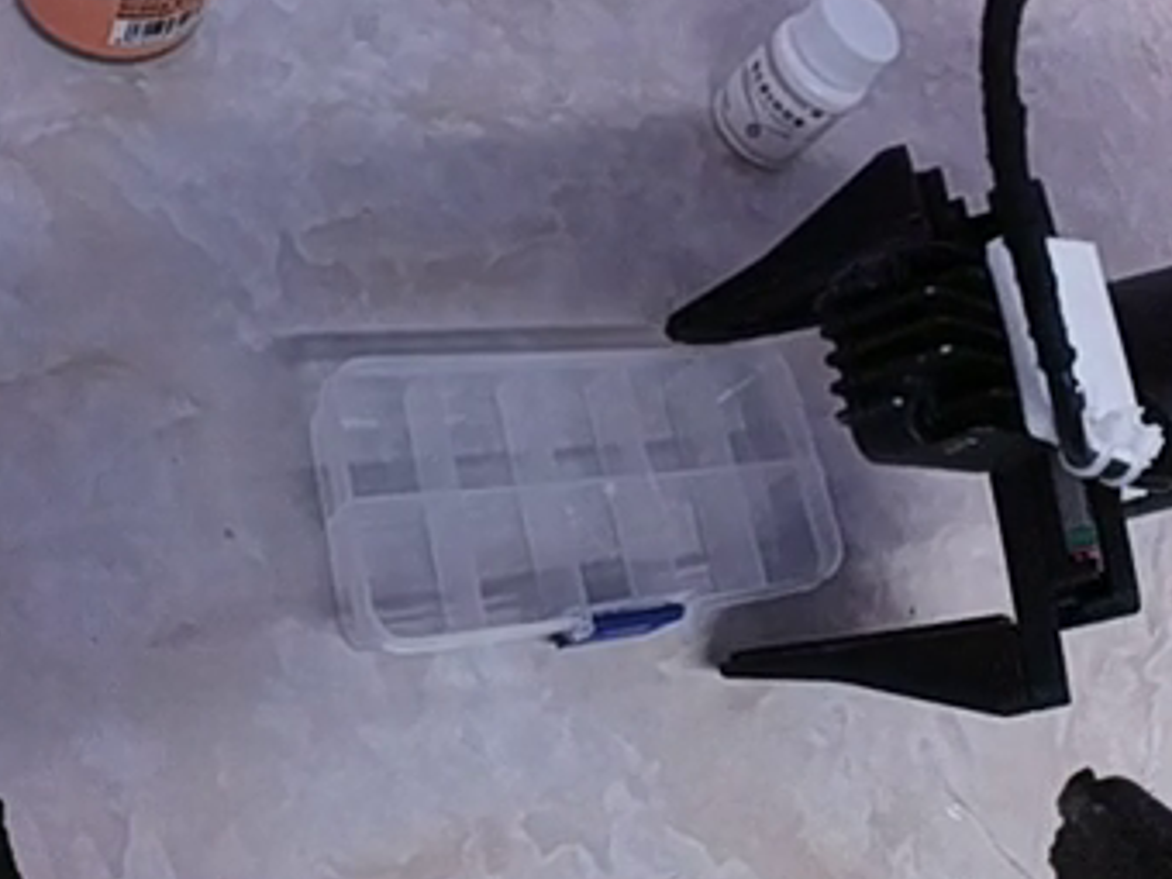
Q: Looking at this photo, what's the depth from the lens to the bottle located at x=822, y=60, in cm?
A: 34.5 cm
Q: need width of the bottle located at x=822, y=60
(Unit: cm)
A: 3.0 cm
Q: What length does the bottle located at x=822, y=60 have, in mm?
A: 64 mm
